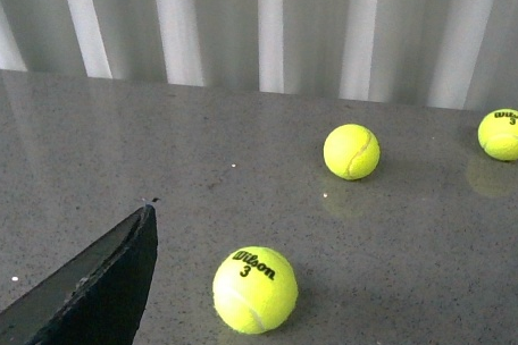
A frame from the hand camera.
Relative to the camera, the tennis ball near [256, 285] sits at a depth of 14 inches.
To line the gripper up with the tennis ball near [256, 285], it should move 2 inches to the left and 8 inches down.
